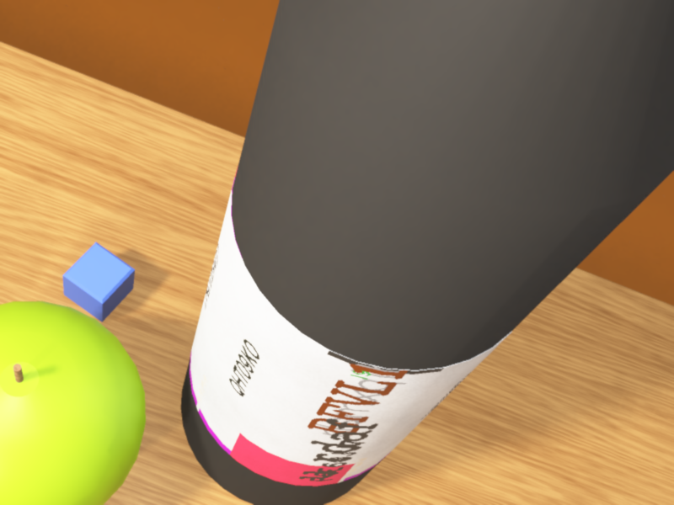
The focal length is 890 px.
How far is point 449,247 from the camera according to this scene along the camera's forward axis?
0.17 m

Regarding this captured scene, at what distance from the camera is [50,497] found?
0.28m

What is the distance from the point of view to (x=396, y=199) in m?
0.16

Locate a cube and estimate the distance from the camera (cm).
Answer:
[98, 281], 35.8 cm

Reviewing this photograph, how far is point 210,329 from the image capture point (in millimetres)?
275

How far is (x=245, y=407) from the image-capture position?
0.908ft

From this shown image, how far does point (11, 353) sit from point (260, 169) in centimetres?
13.2

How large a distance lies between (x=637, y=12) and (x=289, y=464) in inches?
8.00

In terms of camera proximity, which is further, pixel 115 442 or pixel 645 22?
pixel 115 442

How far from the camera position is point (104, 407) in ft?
0.94

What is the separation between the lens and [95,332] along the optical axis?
0.994 ft

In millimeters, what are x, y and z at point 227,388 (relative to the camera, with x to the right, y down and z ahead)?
(-34, 43, 279)

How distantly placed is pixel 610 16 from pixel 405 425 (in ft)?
0.54

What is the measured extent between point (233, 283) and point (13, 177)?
200mm

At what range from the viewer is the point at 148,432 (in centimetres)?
35.5

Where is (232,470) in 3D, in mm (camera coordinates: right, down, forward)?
(-39, 81, 328)

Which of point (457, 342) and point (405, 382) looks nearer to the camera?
point (457, 342)

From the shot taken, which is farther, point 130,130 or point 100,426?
point 130,130
